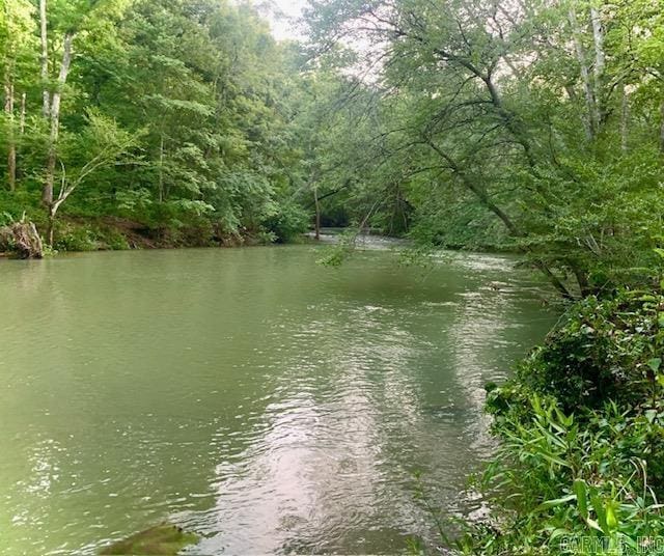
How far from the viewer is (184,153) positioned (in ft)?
74.4

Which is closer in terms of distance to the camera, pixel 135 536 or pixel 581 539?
pixel 581 539

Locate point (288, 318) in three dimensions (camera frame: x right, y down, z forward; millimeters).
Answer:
(-689, 656, 8602)

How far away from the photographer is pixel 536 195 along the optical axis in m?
7.20

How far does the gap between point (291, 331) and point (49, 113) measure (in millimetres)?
15478

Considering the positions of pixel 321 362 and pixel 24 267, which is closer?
pixel 321 362

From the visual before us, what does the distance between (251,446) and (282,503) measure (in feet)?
2.67

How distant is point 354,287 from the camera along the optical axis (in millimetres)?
12234

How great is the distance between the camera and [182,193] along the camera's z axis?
23.9 m

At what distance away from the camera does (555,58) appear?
8.70m

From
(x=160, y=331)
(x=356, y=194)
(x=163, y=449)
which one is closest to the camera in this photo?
(x=163, y=449)

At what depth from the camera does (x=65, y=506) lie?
3029mm

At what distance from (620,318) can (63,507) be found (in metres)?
3.25

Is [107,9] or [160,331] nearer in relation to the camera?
[160,331]

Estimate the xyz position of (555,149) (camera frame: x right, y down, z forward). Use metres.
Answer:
(3.52, -2.02, 8.46)

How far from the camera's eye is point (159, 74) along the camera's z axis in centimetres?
2214

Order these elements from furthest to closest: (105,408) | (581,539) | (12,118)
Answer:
1. (12,118)
2. (105,408)
3. (581,539)

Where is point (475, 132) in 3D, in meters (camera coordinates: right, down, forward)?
(2.45, -2.49, 9.17)

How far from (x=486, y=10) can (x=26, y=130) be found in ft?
51.2

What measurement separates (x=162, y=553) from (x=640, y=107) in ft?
34.4

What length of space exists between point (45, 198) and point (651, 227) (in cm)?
1885

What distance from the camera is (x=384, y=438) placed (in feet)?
13.6

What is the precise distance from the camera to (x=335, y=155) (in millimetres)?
10023
